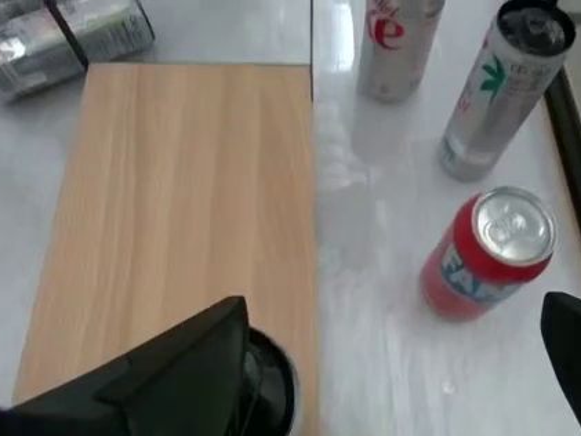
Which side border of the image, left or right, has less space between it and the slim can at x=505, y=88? right
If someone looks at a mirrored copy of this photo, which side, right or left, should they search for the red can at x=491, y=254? left
